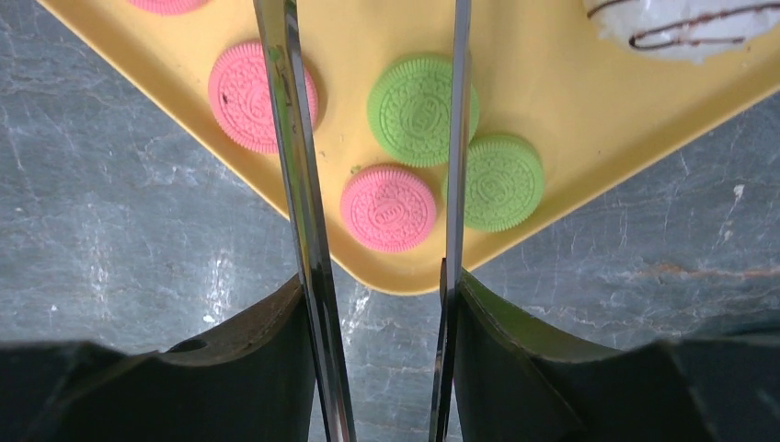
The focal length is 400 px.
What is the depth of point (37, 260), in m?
0.225
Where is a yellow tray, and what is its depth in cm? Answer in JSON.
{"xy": [605, 106], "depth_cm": 16.0}
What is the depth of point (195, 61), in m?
0.158
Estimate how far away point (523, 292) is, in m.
0.219
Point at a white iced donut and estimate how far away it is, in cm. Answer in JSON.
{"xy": [672, 29], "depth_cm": 11.7}
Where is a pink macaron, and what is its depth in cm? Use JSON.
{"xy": [239, 96], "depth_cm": 15.9}
